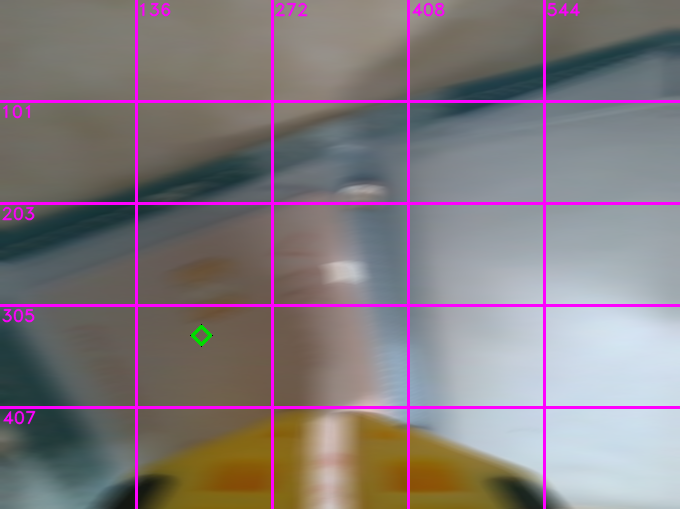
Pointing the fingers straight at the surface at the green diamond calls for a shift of 25 mm left and 25 mm up.
